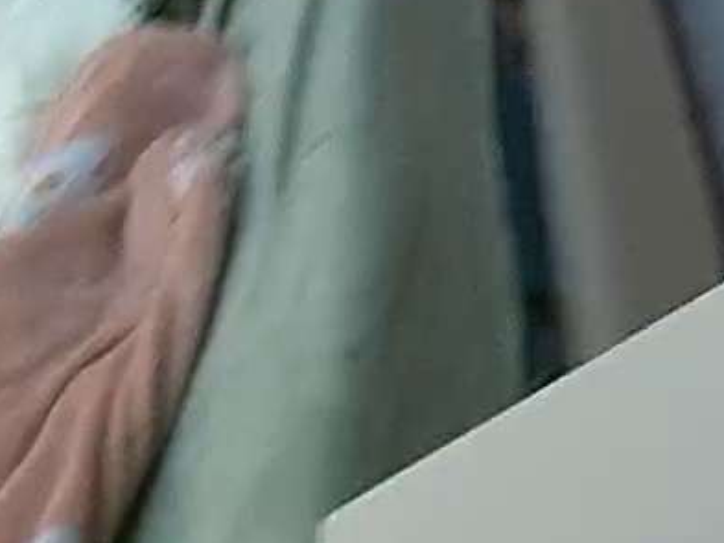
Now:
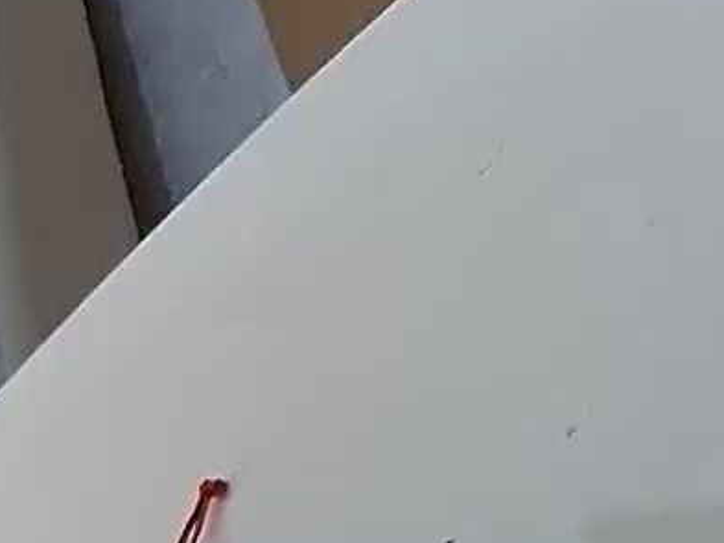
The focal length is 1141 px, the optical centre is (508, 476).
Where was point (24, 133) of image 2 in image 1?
[595, 34]
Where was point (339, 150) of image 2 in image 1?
out of view
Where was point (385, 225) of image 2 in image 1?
out of view
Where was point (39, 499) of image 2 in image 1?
out of view
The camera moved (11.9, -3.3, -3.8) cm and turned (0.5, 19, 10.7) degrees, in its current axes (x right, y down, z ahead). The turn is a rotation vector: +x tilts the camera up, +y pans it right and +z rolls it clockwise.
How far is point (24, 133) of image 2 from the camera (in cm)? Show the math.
Match in image 1: (595, 34)
Lens distortion: too large to triangulate
Depth by eye ≈ 79.5 cm
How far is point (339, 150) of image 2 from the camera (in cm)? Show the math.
Match in image 1: out of view, so can't triangulate
Depth by eye ≈ 25.1 cm
